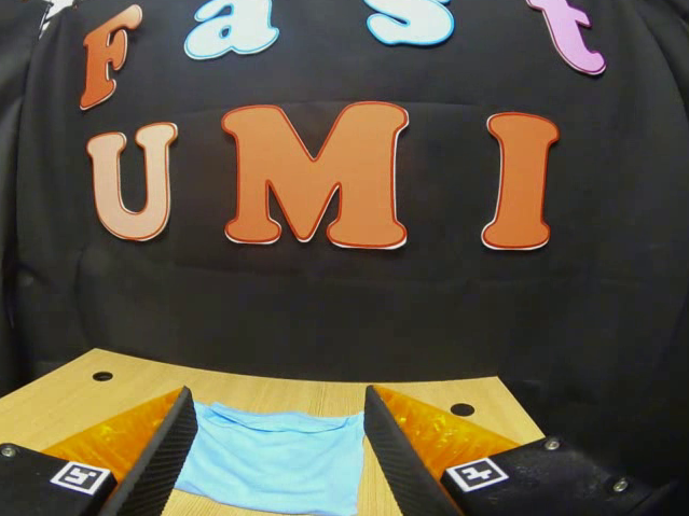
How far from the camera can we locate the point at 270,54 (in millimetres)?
561

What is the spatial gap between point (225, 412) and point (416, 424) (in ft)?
1.93

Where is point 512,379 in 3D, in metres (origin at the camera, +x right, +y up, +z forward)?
(0.441, -0.344, 0.750)

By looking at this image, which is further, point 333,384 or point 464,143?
point 333,384

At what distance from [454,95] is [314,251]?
0.45 metres

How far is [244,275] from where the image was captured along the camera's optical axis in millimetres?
684

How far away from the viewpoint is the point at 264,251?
2.197 feet

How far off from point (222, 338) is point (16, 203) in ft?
2.12

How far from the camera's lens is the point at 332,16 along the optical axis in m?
0.54

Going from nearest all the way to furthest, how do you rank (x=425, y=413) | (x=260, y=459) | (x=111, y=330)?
(x=425, y=413)
(x=260, y=459)
(x=111, y=330)

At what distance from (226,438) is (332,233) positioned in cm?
47.2

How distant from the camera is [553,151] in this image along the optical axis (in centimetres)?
60.3

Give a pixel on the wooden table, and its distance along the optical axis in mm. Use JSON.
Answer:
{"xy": [36, 407], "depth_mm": 416}

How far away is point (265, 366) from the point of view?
0.75 m

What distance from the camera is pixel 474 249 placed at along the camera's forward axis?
25.98 inches

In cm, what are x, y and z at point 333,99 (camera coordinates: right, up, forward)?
(-0.8, 33.7, 58.7)

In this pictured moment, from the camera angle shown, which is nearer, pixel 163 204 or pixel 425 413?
pixel 425 413

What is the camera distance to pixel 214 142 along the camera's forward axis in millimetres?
612

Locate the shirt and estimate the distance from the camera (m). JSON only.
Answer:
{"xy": [273, 465], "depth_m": 0.440}
